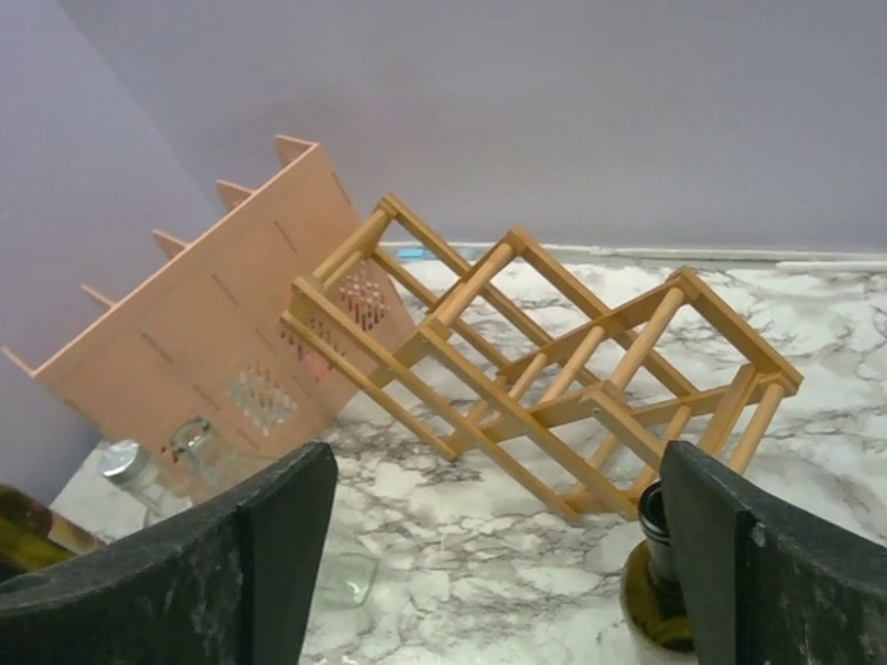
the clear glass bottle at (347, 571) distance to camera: 64.3 centimeters
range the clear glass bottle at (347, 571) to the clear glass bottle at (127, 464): 23.4 centimeters
